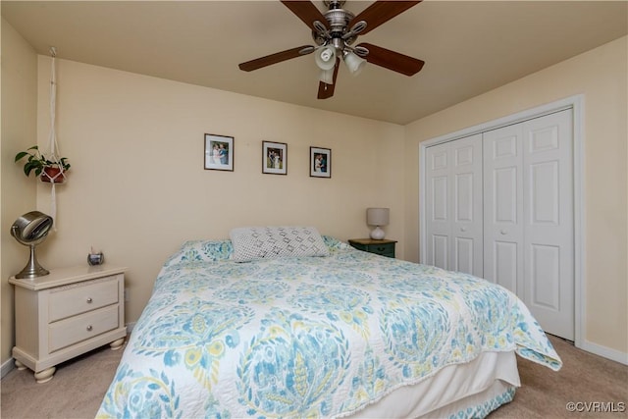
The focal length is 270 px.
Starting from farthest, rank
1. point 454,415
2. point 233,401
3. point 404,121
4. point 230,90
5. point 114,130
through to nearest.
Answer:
point 404,121, point 230,90, point 114,130, point 454,415, point 233,401

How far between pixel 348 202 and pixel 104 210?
2.52 metres

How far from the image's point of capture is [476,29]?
1850 millimetres

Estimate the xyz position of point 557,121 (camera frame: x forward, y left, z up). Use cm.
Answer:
(231, -207, 75)

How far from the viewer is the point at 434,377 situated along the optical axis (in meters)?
1.20

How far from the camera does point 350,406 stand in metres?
0.98

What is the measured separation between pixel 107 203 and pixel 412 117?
3.51m

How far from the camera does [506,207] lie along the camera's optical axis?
2678 millimetres

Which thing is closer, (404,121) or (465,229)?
(465,229)

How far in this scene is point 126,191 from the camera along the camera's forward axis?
2.41m

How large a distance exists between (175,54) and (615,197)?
3490 mm

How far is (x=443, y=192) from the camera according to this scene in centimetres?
337

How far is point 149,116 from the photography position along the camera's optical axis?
251cm

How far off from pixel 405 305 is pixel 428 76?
2.18m

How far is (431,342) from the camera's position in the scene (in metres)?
1.17

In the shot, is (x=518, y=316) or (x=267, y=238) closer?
(x=518, y=316)

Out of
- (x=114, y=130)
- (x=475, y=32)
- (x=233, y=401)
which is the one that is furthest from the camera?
(x=114, y=130)

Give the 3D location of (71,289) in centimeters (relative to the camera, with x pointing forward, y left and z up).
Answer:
(183, 164, -54)

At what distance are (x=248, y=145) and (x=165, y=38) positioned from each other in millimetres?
1166

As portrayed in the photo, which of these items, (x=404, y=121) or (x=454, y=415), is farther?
(x=404, y=121)

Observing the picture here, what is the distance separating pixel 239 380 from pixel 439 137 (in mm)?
3391

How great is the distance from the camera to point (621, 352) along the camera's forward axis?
75.5 inches

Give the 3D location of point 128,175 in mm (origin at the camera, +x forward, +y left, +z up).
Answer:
(2424, 1658, 306)
